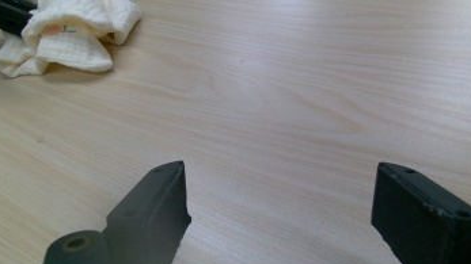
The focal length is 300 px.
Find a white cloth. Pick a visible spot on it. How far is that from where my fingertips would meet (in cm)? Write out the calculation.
Where the fingertips would meet: pixel (276, 184), depth: about 11.2 cm
White cloth: pixel (67, 29), depth: about 25.1 cm
Ahead = object depth - fingertip depth = 25.1 - 11.2 = 13.9 cm
Right of the fingertips: about -16.8 cm
Down from the fingertips: about -12.4 cm
Total distance = sqrt(ahead^2 + right^2 + down^2) = sqrt(13.9^2 + (-16.8)^2 + (-12.4)^2) = 25.1 cm
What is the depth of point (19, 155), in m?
0.204
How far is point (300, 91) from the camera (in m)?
0.203
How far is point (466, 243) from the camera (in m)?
0.066
